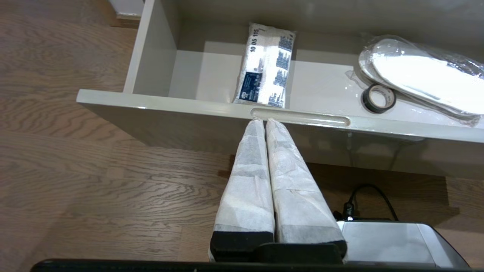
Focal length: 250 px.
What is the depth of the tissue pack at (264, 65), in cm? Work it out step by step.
Physical span ~ 10.2 cm
Opposite edges: (242, 62), (289, 69)
Span in the image = sqrt((289 - 242)**2 + (69 - 62)**2) = 48 px
Depth = focal length * physical span / span in the image = 250 * 10.2 / 48 = 53.1 cm
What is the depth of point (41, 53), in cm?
106.3
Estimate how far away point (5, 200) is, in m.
0.892
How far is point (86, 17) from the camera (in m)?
1.111
